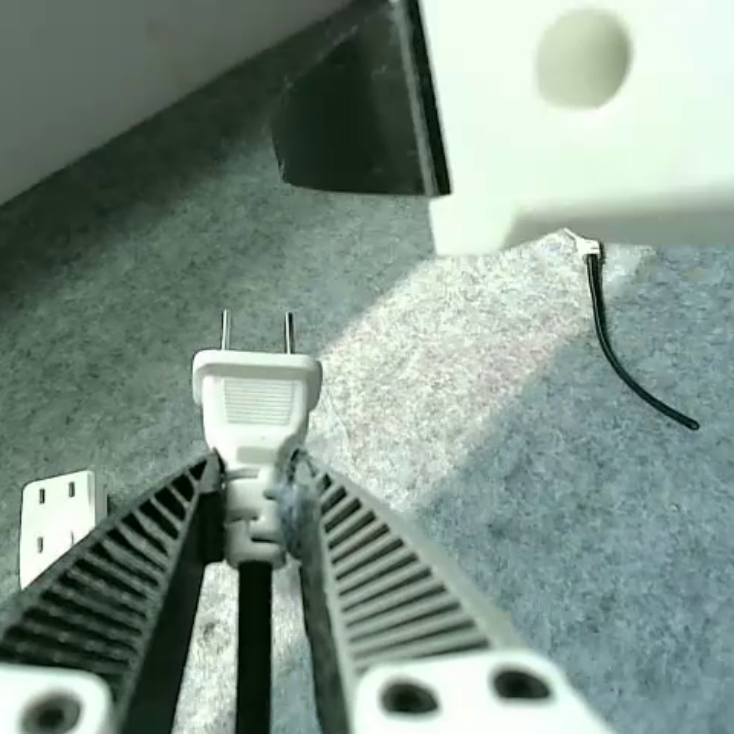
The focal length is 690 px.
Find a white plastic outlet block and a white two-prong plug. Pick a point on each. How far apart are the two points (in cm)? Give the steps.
White plastic outlet block: at (63, 505), depth ≈ 27.0 cm
White two-prong plug: at (257, 398), depth ≈ 13.2 cm
Offset in the image plane ≈ 9.1 cm
Depth offset = 27.0 - 13.2 = 13.8 cm
Total distance = √(offset in the image plane² + depth offset²) = √(9.1² + 13.8²) = 16.5 cm
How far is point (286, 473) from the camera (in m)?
0.13
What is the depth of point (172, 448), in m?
0.31
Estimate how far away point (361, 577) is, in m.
0.10
